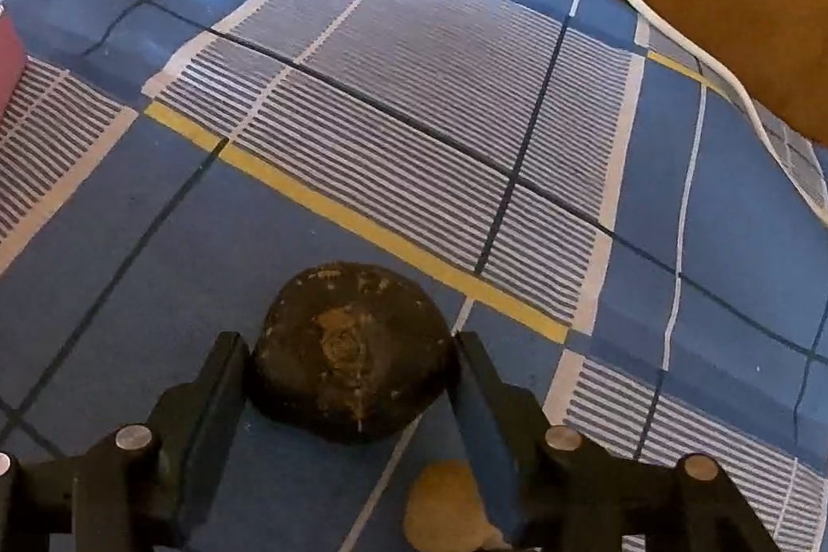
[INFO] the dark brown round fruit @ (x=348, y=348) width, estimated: 45 millimeters
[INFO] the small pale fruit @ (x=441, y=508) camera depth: 97 millimeters
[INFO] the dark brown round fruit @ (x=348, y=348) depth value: 103 millimeters
